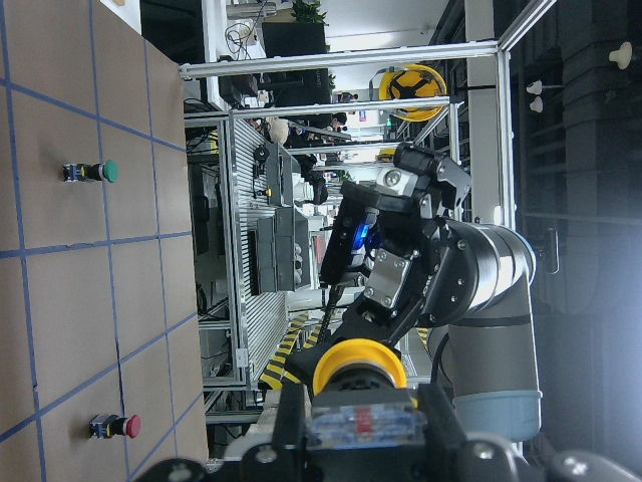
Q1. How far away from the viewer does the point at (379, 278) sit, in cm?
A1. 25.6

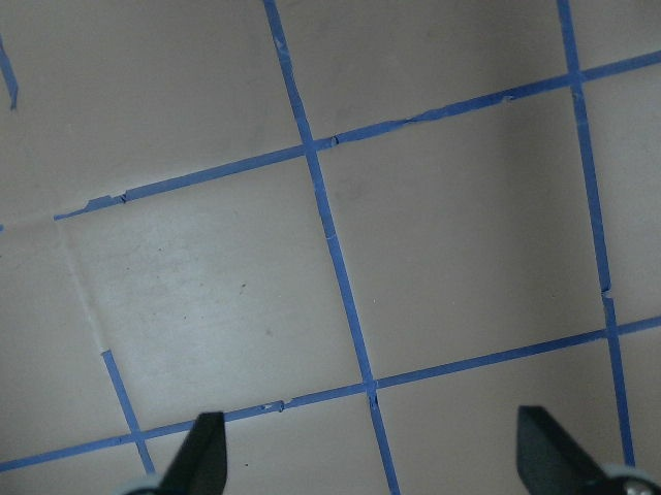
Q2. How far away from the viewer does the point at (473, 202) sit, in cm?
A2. 43.9

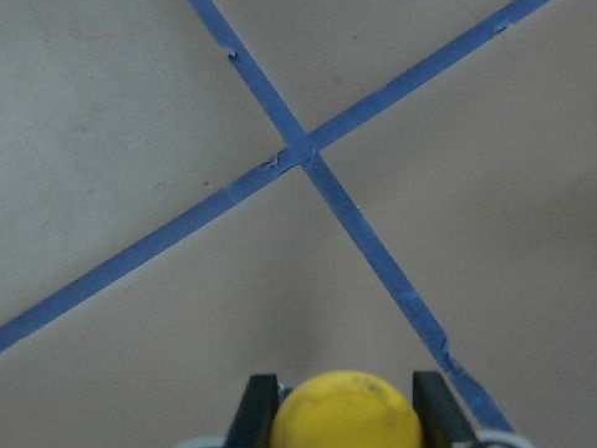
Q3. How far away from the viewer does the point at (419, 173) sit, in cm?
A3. 26.2

